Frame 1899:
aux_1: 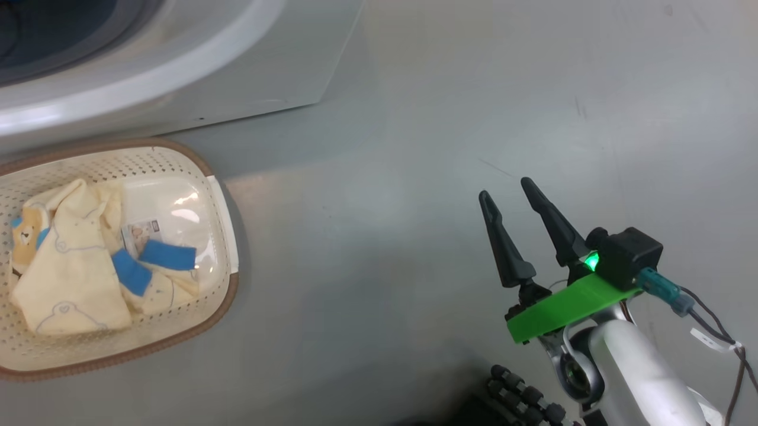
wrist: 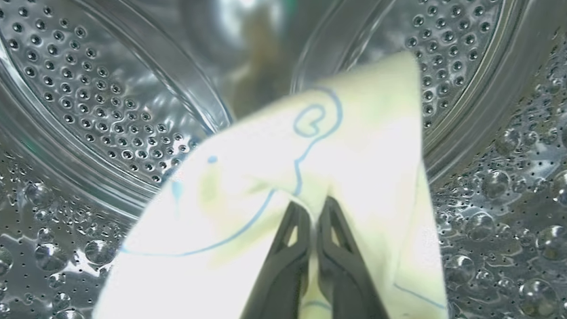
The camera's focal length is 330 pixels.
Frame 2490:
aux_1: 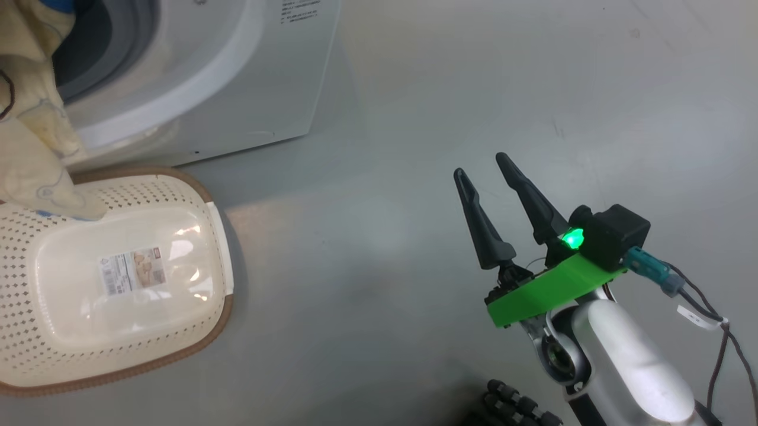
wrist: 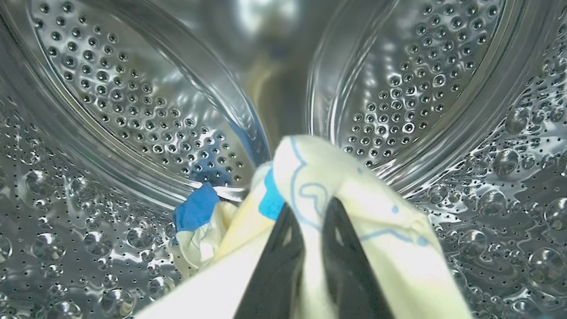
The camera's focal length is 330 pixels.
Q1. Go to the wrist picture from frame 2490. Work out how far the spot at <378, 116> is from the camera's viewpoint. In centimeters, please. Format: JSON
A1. {"result_cm": 34}

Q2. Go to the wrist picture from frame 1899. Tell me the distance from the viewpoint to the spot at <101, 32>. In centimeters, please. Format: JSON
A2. {"result_cm": 28}

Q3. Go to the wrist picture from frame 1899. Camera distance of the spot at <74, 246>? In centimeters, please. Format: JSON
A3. {"result_cm": 30}

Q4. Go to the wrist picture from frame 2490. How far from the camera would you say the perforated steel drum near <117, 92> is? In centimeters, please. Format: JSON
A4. {"result_cm": 34}

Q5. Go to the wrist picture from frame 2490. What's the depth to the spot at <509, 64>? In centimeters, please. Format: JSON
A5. {"result_cm": 28}

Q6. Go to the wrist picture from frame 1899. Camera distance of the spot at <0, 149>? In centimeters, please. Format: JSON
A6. {"result_cm": 29}

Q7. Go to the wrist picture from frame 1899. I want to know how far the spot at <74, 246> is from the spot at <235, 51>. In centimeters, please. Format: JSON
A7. {"result_cm": 22}

